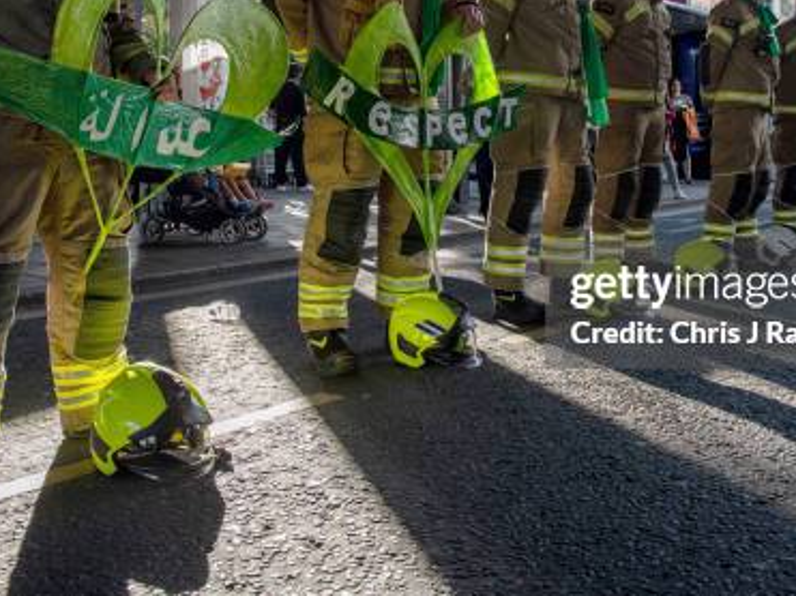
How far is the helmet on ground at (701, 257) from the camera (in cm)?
706.2
